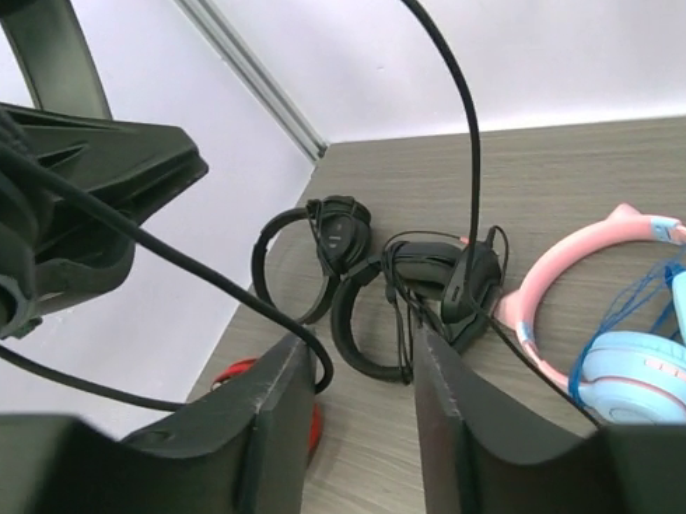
From the camera's view, which side of the gripper is the headphones at (640, 377) not on, right or left? Answer: left
If this photo were rotated 180 degrees, which side would the headband at (625, 224) be on, left or right? Answer: left
Tearing strips off a print of this image starting at its top, which of the headband at (625, 224) or the headphones at (640, 377) is torn away first? Answer: the headband
If a level laser beam moves downward across the image from its top, which of the headphones at (640, 377) or the headband at (625, 224) does it cross first? Answer: the headband
